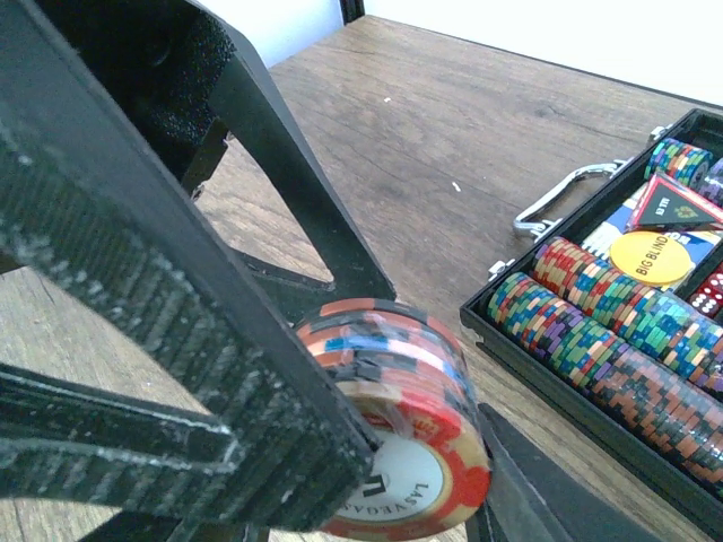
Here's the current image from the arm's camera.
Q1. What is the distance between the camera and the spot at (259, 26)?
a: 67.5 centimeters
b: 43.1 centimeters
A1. a

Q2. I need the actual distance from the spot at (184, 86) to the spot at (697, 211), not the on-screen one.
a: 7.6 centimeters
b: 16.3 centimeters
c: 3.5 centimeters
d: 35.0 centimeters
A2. d

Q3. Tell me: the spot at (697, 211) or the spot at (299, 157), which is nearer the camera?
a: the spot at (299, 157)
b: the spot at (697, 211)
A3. a

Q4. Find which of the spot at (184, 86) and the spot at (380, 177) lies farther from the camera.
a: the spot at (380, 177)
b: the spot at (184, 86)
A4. a

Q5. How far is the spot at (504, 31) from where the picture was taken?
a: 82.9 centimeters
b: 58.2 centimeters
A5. b

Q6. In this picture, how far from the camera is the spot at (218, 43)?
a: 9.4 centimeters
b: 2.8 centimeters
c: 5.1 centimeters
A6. a

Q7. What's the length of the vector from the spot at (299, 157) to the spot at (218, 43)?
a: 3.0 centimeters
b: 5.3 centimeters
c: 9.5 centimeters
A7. a

